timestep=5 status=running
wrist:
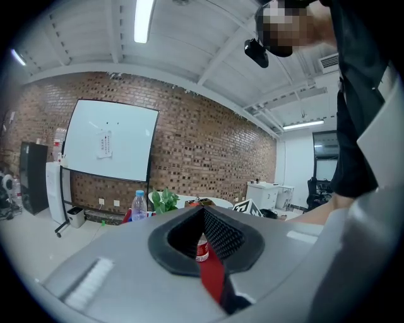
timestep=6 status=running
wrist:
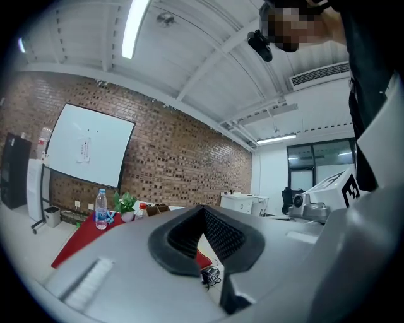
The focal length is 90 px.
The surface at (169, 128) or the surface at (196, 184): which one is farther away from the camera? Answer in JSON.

{"answer": "surface at (196, 184)"}

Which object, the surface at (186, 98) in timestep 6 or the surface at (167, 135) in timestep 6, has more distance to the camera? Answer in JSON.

{"answer": "surface at (186, 98) in timestep 6"}

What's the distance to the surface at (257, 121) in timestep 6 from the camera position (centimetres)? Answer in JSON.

{"answer_cm": 228}

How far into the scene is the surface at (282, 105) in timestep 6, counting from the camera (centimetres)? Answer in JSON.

{"answer_cm": 174}

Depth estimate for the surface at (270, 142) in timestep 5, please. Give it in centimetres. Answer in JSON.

{"answer_cm": 296}

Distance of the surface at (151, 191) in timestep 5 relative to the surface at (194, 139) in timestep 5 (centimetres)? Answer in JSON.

{"answer_cm": 109}

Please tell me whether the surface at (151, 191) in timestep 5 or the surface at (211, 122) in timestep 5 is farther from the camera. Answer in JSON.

{"answer": "surface at (211, 122) in timestep 5"}

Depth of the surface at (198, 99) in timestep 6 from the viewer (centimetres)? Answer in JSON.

{"answer_cm": 206}

